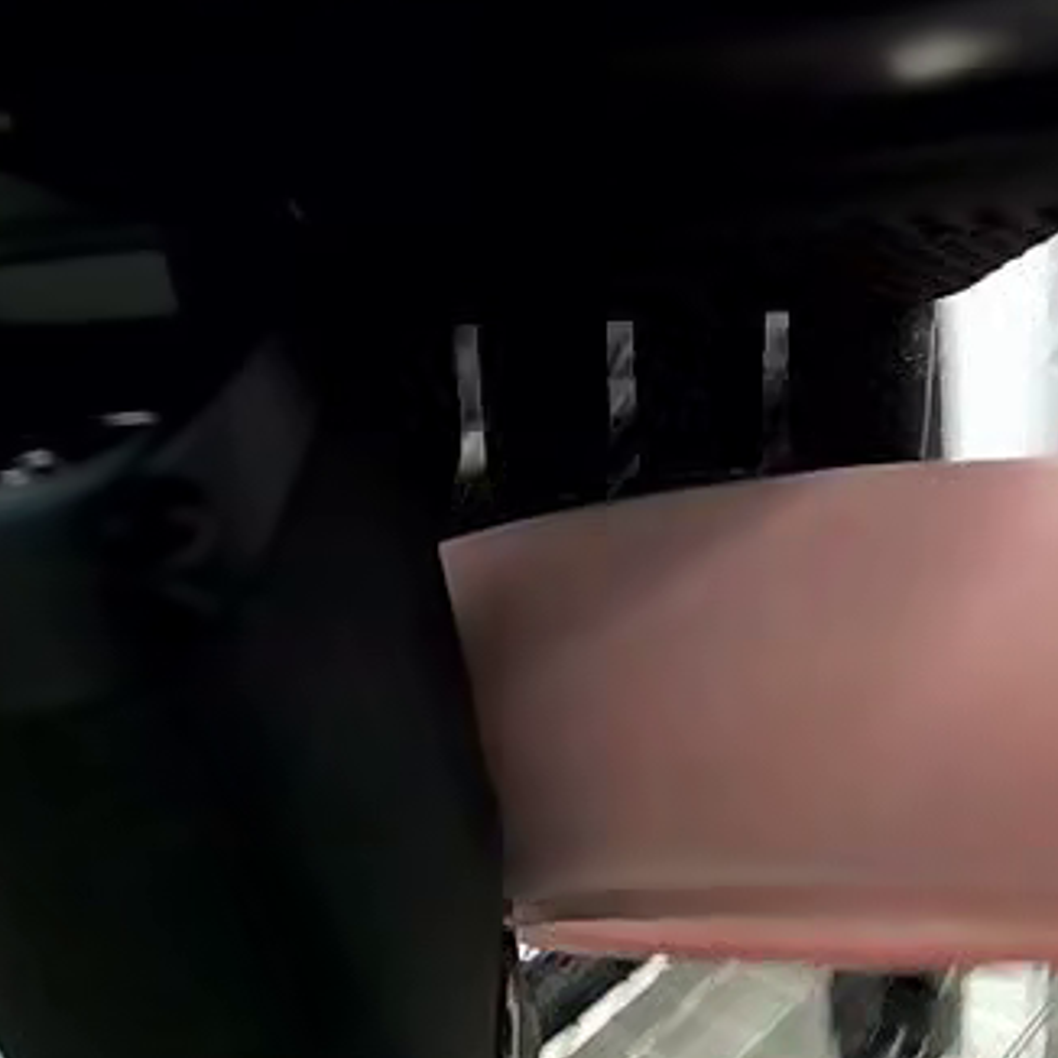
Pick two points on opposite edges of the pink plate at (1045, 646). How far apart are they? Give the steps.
Physical size: about 4.2 cm
Edge pixels: (1043, 463), (1050, 960)
Size in pixels = sqrt((1050 - 1043)^2 + (960 - 463)^2) = 497 px
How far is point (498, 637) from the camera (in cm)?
7.7
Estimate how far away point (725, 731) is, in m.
0.080
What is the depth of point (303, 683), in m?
0.054
